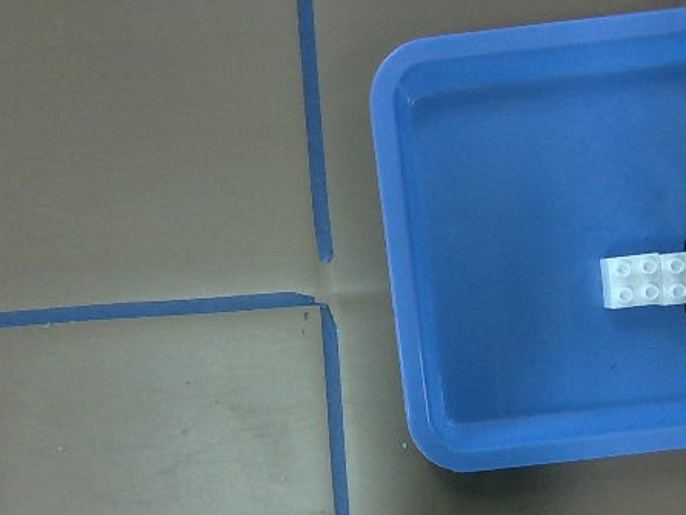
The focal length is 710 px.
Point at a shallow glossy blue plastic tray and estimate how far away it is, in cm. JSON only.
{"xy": [546, 149], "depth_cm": 46.0}
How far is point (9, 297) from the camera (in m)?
0.472
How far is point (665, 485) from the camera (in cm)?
47.8
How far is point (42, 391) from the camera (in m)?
0.477
